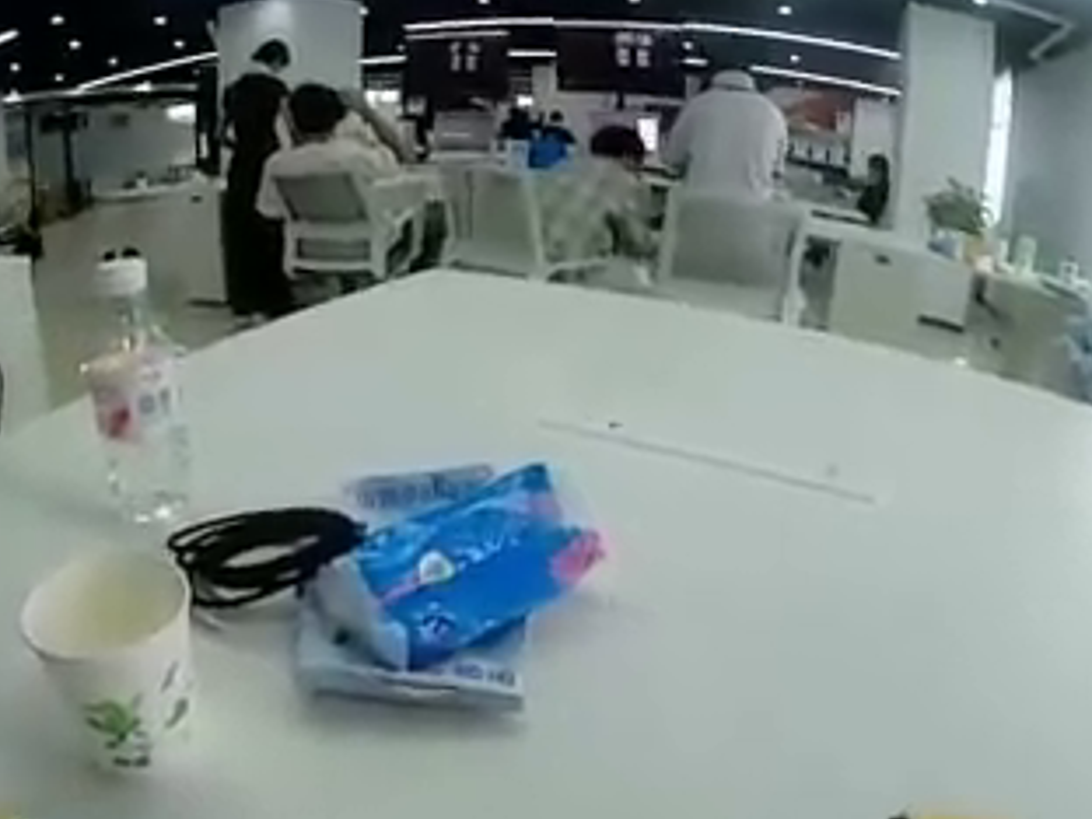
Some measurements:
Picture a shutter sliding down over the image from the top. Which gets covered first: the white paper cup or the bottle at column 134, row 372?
the bottle

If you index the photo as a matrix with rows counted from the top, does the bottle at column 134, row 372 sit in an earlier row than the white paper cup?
yes

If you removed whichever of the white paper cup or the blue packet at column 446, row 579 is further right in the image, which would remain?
the white paper cup

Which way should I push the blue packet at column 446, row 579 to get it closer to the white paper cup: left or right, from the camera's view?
left

